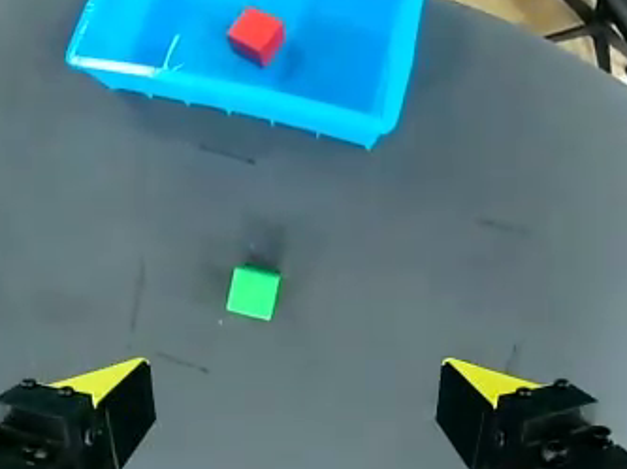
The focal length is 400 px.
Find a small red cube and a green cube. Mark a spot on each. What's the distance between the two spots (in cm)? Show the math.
Small red cube: at (257, 32), depth ~ 25.3 cm
Green cube: at (253, 285), depth ~ 25.2 cm
Offset in the image plane ~ 17.3 cm
Depth offset = 25.3 - 25.2 = 0.1 cm
Total distance = sqrt(offset in the image plane**2 + depth offset**2) = sqrt(17.3**2 + 0.1**2) = 17.3 cm
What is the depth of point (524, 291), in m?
0.281
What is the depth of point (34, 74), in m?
0.282
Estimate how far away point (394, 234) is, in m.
0.282
